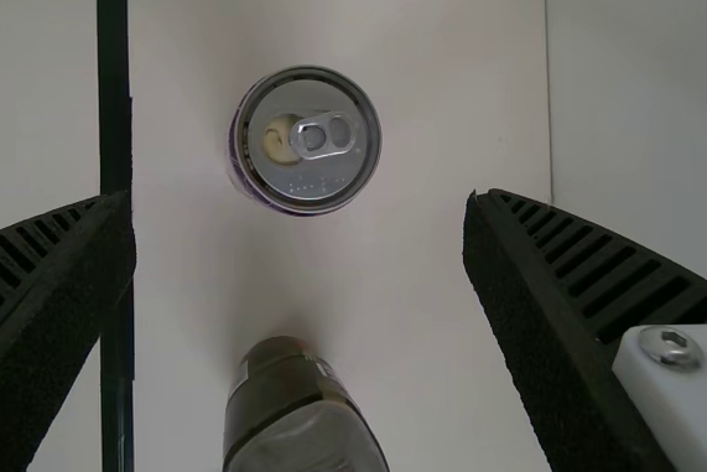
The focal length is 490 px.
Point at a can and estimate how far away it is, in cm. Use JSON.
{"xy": [303, 144], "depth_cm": 17.8}
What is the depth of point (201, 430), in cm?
31.1
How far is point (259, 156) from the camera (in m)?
0.176
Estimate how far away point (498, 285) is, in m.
0.095
